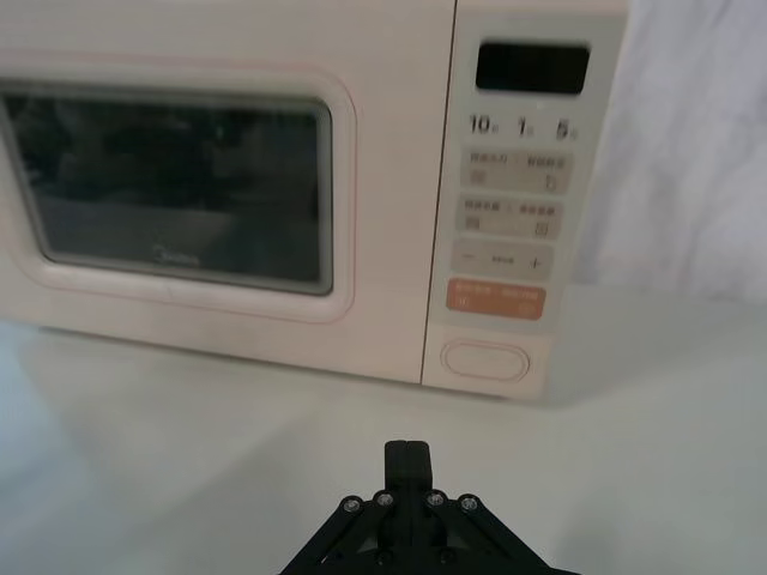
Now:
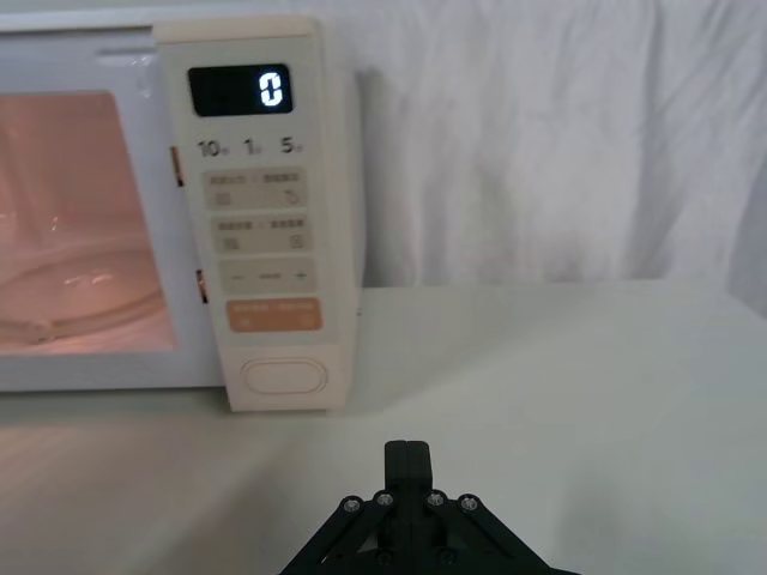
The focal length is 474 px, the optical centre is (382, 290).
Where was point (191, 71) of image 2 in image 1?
[484, 42]
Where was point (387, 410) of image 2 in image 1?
[570, 409]
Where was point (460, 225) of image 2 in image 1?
[621, 227]
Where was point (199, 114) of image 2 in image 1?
[479, 87]
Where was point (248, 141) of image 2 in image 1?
[522, 121]
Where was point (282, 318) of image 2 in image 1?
[502, 302]
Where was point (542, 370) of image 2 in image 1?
[732, 396]
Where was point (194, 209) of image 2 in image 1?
[446, 182]
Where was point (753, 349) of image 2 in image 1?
out of view
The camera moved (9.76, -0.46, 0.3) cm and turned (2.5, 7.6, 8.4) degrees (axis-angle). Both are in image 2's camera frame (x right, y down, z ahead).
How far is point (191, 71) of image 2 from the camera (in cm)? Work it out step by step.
Same point in image 1: (484, 42)
Lens distortion: small
Corrected for the turn = (484, 42) rotated by (-2.5, -7.6, -8.4) degrees = (384, 64)
Shift in x = 384 - 191 = 193 px
Pixels from centre = 384 - 382 = 2 px
Depth = (focal length * move right - pixels from centre * move ahead) / shift = (474 * 9.76 - 2 * 0.3) / 193 = (4626.24 - 0.6) / 193 = 4625.64 / 193 = 24.0 cm
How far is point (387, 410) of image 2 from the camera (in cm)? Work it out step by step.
Same point in image 1: (570, 409)
Lens distortion: small
Corrected for the turn = (570, 409) rotated by (-2.5, -7.6, -8.4) degrees = (518, 402)
Shift in x = 518 - 387 = 131 px
Pixels from centre = 518 - 382 = 136 px
Depth = (focal length * move right - pixels from centre * move ahead) / shift = (474 * 9.76 - 136 * 0.3) / 131 = (4626.24 - 40.8) / 131 = 4585.44 / 131 = 35.0 cm
